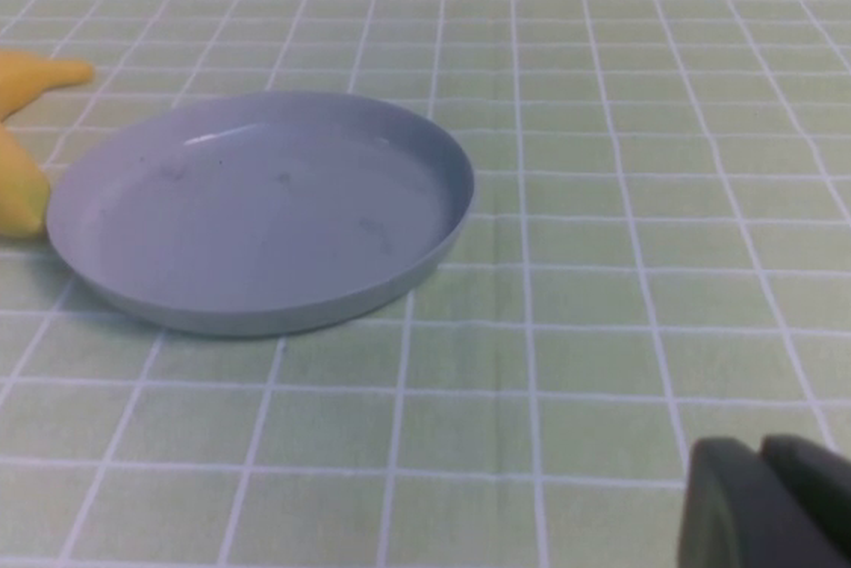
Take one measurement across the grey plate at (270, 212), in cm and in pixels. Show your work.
True span ≈ 18.4 cm
Opposite edges: (47, 214), (465, 214)
Apparent span = 465 − 47 = 418 px
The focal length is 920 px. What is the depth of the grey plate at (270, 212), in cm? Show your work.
Distance from the camera = focal length × true span / apparent span = 920 × 18.4 / 418 = 40.5 cm
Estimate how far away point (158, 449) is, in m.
0.320
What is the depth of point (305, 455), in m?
0.317
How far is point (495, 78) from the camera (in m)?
0.545
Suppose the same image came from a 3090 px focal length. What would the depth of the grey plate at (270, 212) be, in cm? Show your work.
Distance from the camera = focal length × true span / apparent span = 3090 × 18.4 / 418 = 136.0 cm
